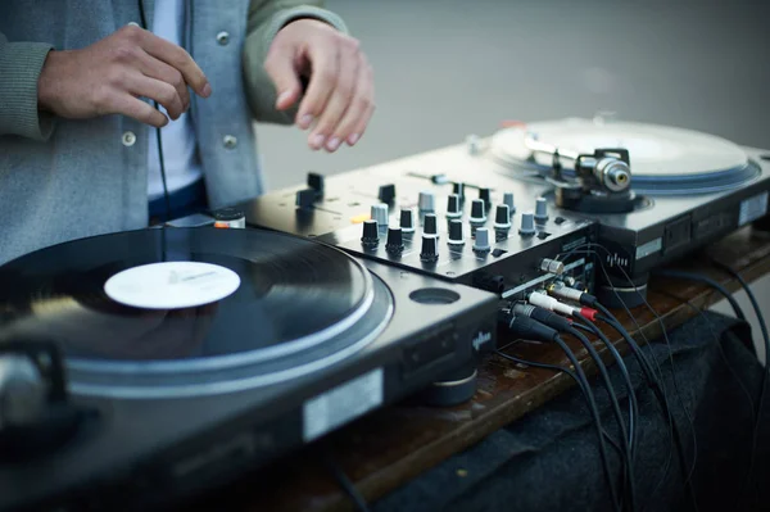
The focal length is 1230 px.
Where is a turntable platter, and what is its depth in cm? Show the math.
Position in the image: (643, 146)
Opposite edges: (492, 136), (756, 170)
Size in pixels = √((756 - 492)² + (170 - 136)²) = 266 px
Actual size ≈ 30.9 cm
Depth = focal length · actual size / size in pixels = 1230 · 30.9 / 266 = 142.9 cm
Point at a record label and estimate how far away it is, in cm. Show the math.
Position in the image: (172, 285)
Opposite edges: (104, 289), (239, 281)
Size in pixels = √((239 - 104)² + (289 - 281)²) = 135 px
Actual size ≈ 10.4 cm
Depth = focal length · actual size / size in pixels = 1230 · 10.4 / 135 = 94.8 cm
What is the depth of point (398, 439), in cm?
94.9
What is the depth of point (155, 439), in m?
0.77
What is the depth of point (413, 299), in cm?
96.3
